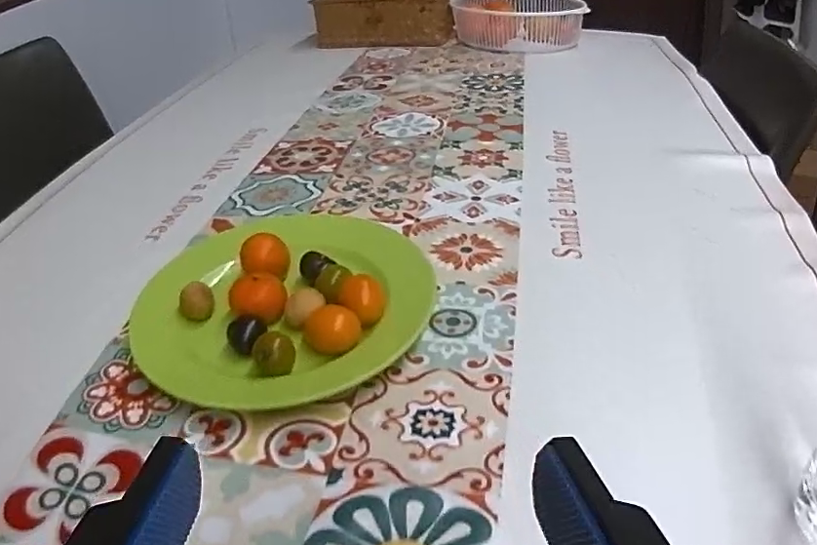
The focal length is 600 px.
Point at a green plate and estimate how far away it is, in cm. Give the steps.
Pixel: (181, 356)
Endpoints: (131, 344), (435, 279)
Span in pixels = √((435 − 131)² + (344 − 279)²) = 311 px
Real span ≈ 21.7 cm
Distance from the camera = focal length × real span / span in pixels = 600 × 21.7 / 311 = 41.9 cm
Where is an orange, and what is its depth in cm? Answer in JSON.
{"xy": [333, 330], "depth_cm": 37.6}
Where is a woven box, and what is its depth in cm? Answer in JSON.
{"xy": [349, 17], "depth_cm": 107.1}
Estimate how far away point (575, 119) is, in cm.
70.1
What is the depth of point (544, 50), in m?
0.968
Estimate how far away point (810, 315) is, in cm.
37.0
